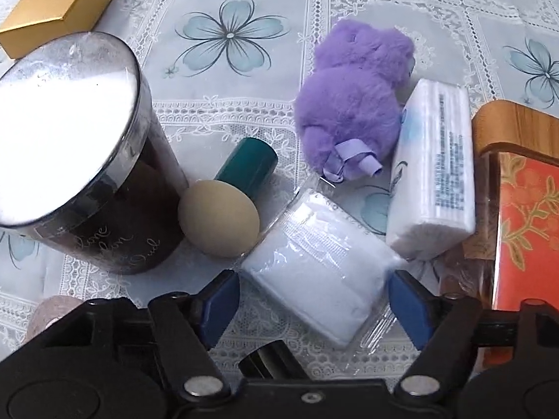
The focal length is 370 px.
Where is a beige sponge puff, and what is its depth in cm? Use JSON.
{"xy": [217, 218], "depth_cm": 15.7}
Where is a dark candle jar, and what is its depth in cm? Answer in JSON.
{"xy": [70, 161], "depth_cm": 9.3}
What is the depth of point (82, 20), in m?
0.220
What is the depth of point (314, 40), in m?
0.240
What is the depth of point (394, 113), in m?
0.178
